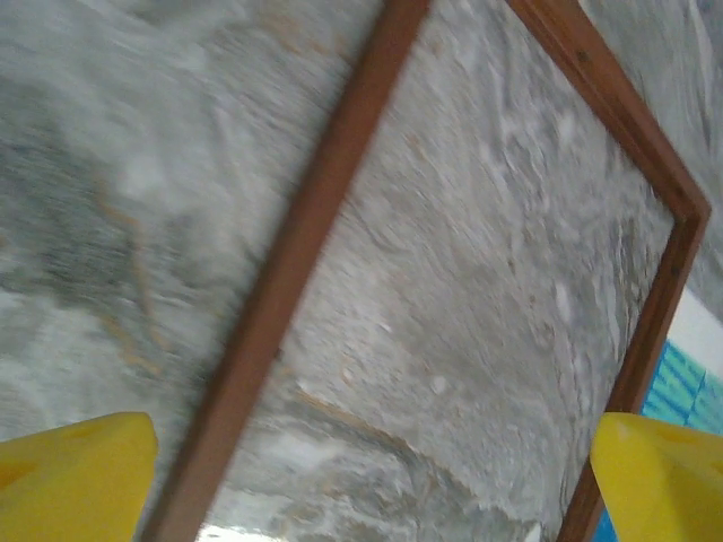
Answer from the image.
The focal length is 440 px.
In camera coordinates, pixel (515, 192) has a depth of 253 millimetres.
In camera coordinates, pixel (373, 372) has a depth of 217 millimetres.
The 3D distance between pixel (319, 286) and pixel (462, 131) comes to 108 millimetres.
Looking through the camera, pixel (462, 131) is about 223 millimetres away.
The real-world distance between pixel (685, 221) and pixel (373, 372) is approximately 314 millimetres.
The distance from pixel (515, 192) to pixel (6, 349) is 239 millimetres.
